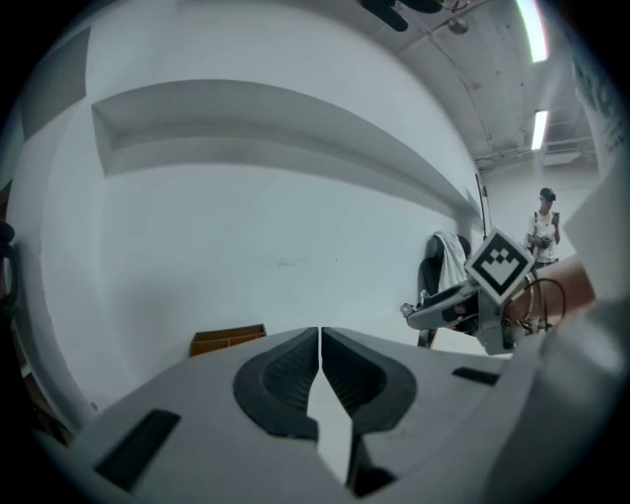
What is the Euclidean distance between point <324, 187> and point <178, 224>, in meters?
0.449m
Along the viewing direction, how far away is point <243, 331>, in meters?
0.358m
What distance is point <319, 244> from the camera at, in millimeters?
477mm
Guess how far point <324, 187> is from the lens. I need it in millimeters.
483mm
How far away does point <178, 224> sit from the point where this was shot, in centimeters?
29.7cm
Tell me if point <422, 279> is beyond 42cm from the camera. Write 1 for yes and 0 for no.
1
